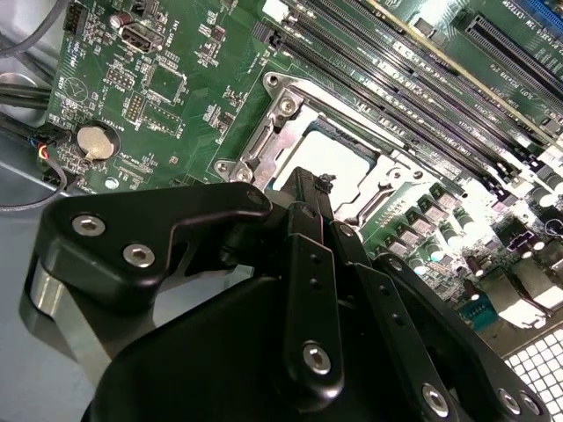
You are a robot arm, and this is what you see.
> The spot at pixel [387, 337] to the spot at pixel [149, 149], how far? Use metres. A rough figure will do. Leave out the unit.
0.17
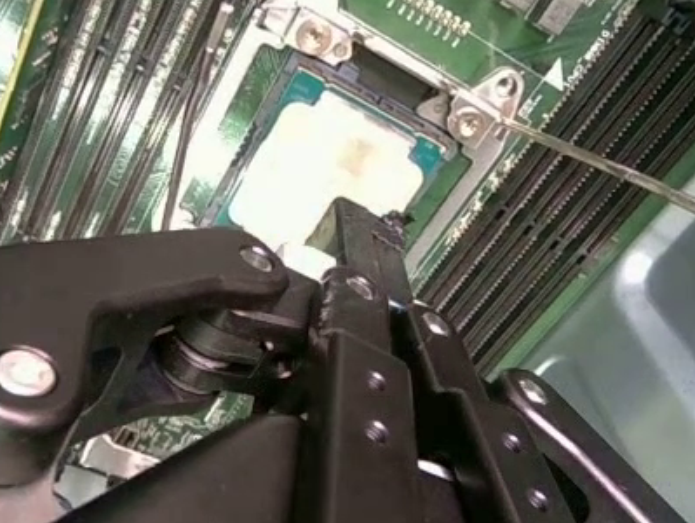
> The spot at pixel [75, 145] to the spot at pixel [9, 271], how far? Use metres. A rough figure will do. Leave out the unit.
0.11
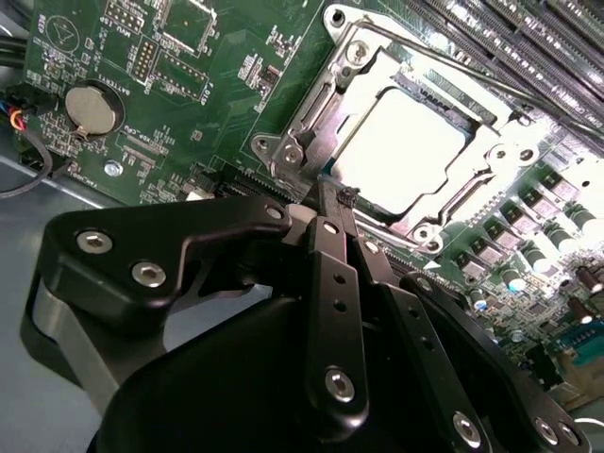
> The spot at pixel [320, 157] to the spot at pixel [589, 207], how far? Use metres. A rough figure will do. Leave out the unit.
0.12
